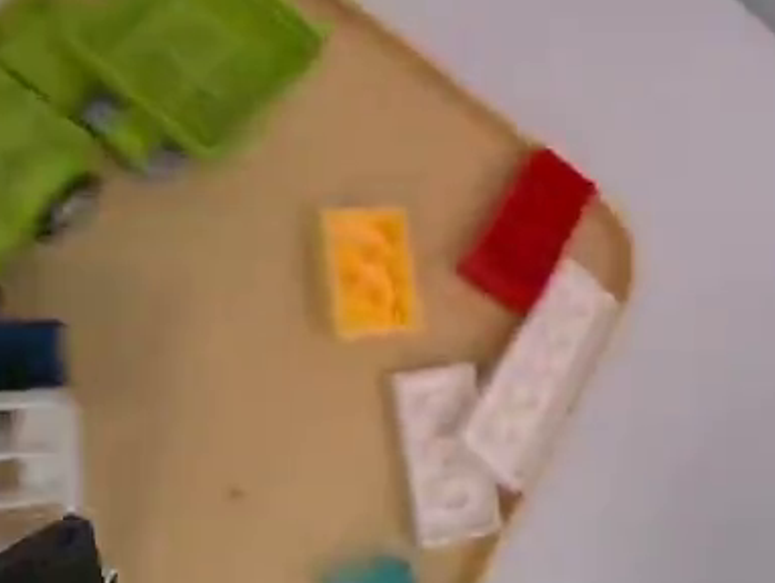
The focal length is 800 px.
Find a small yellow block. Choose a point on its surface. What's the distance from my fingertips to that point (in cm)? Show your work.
Where the fingertips would meet: at (473, 555), depth: about 9.5 cm
Small yellow block: at (368, 254), depth: about 30.5 cm
Ahead = object depth - fingertip depth = 30.5 - 9.5 = 21.0 cm
Right of the fingertips: about -4.0 cm
Down from the fingertips: about -3.9 cm
Total distance = sqrt(ahead^2 + right^2 + down^2) = sqrt(21.0^2 + (-4.0)^2 + (-3.9)^2) = 21.7 cm
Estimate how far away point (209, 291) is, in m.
0.30
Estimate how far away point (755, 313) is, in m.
0.40
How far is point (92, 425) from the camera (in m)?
0.27
